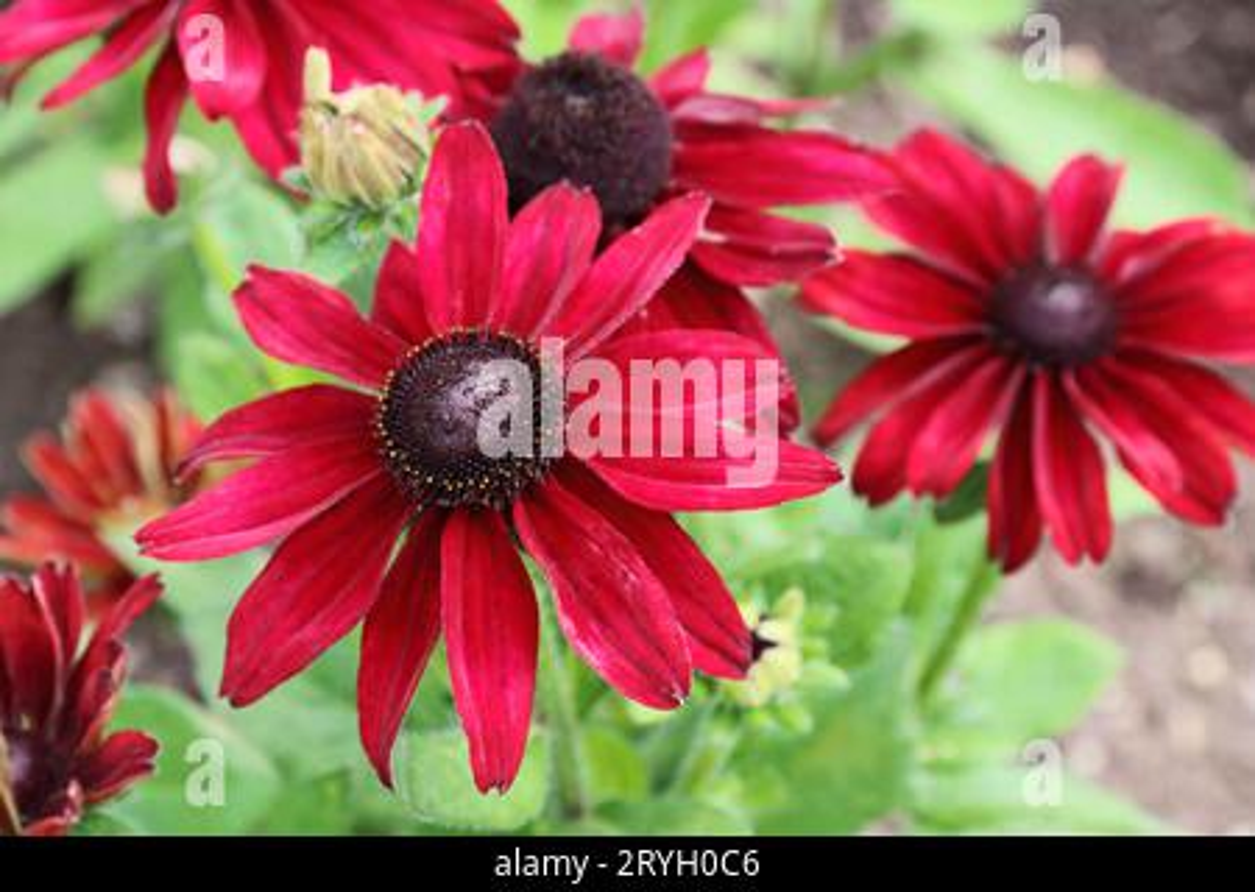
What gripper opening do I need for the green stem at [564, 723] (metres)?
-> 0.004 m
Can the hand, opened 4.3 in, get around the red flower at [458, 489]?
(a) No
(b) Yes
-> b
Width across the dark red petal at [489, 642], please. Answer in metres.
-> 0.011 m
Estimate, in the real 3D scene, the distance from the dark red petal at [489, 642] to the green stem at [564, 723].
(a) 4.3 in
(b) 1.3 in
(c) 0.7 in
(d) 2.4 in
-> d
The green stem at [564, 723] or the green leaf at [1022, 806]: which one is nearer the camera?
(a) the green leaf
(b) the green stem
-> b
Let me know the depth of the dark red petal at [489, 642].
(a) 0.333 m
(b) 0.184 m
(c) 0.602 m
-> a
